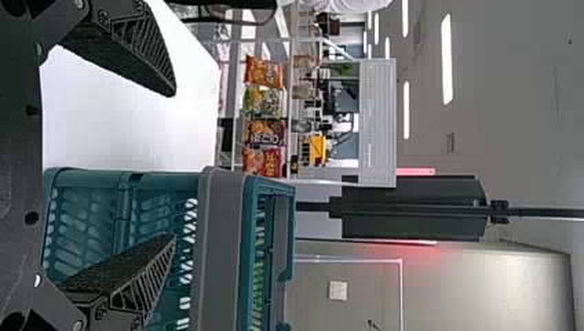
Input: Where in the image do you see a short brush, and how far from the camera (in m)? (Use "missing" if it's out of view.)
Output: missing
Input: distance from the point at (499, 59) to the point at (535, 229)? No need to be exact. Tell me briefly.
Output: It comes to 1.7 m.
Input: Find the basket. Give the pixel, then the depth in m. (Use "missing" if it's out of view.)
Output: (221, 254), 0.3 m
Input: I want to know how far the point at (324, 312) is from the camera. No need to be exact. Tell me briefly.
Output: About 2.2 m from the camera.
